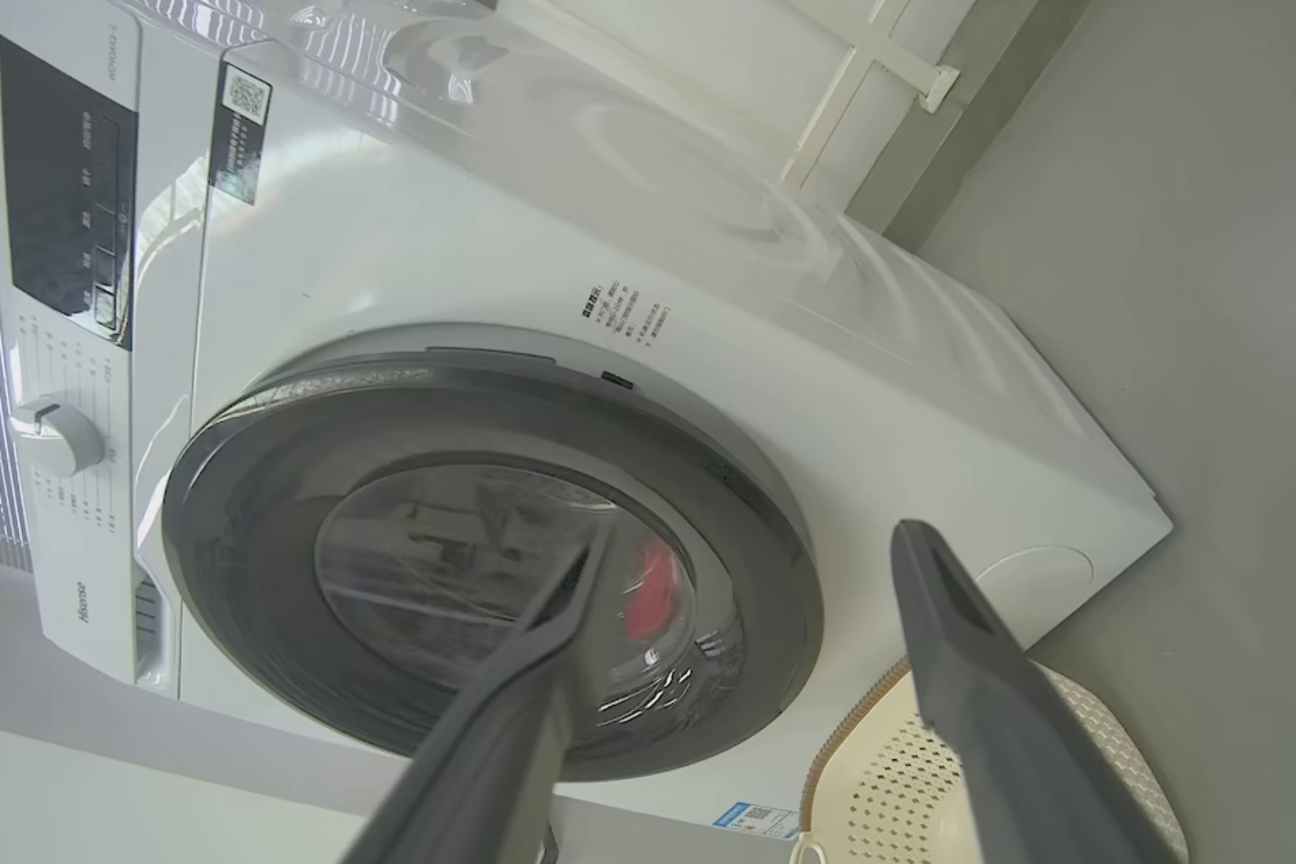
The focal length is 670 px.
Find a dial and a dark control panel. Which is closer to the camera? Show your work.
Dial: pixel (56, 436), depth ≈ 42.3 cm
Dark control panel: pixel (66, 188), depth ≈ 35.0 cm
Comparison: 35.0 < 42.3
Answer: dark control panel
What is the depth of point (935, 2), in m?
1.169
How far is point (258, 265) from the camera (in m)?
0.373
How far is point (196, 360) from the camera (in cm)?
40.8
